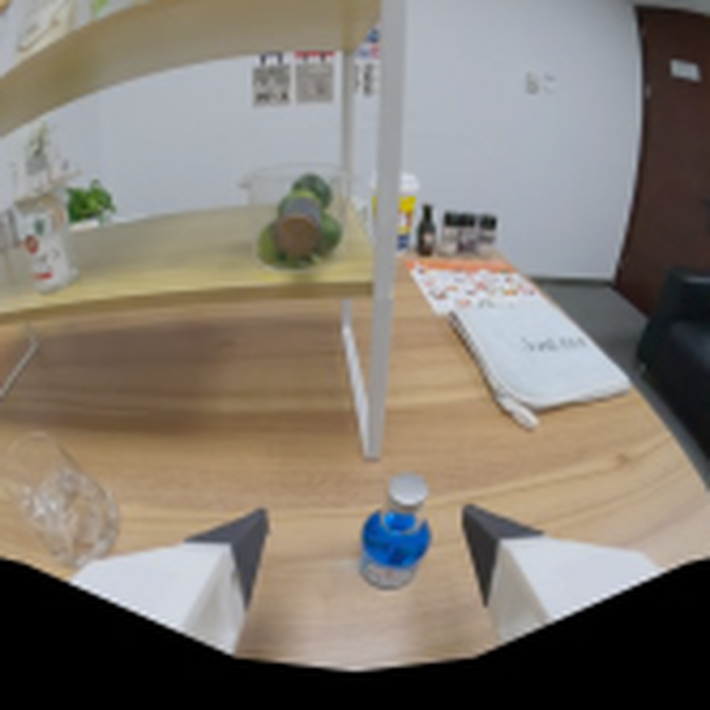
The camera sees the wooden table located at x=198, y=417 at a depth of 33.1 cm.
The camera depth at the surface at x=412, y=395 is 36.8 cm.
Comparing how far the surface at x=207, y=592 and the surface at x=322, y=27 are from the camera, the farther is the surface at x=322, y=27.
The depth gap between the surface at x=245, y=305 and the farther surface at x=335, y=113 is 111.8 cm.
